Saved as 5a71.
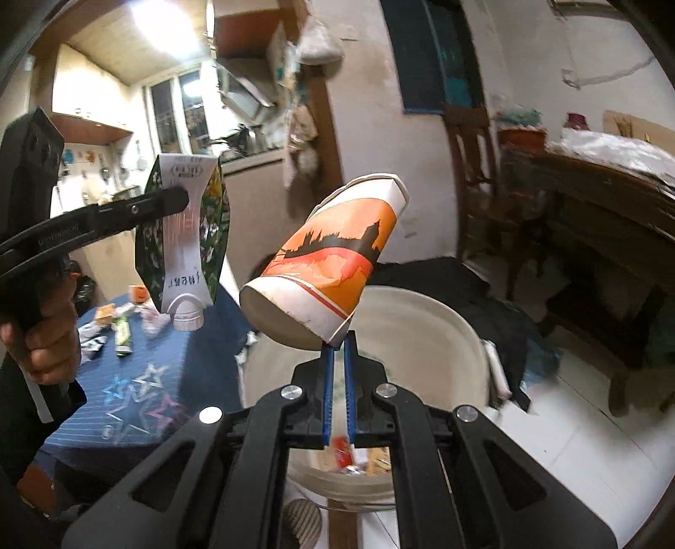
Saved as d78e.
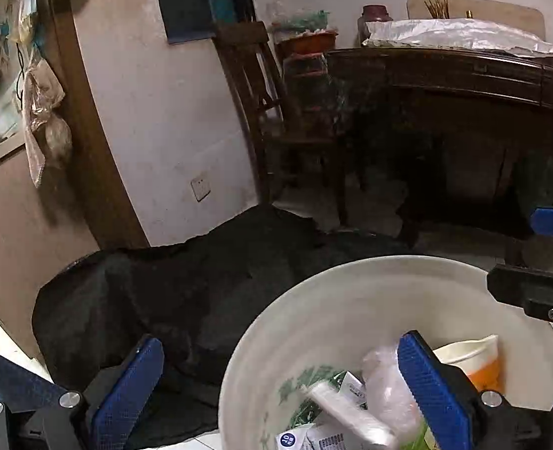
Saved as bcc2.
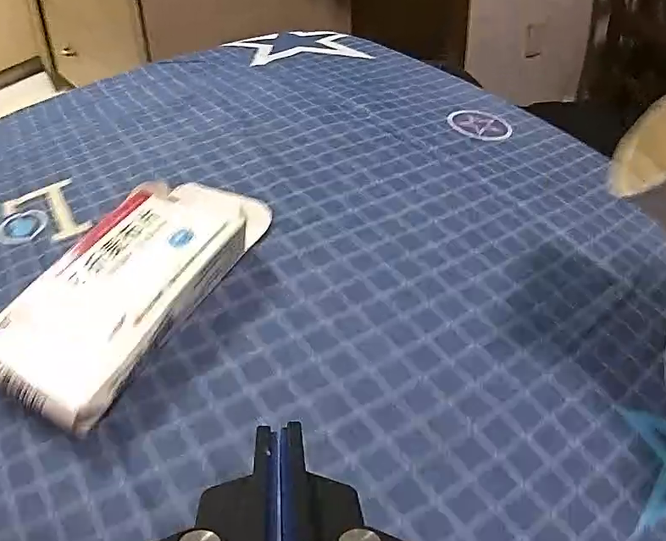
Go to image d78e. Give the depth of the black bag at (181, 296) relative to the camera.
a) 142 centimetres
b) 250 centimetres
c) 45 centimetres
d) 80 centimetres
d)
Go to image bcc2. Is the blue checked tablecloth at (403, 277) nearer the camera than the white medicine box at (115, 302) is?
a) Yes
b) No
b)
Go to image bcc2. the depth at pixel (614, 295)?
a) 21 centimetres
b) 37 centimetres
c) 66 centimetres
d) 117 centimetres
a)
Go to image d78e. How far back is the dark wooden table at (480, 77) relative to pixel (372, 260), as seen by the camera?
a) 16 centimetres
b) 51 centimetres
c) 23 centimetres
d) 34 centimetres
a)
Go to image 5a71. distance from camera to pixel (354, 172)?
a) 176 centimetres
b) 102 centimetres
b)
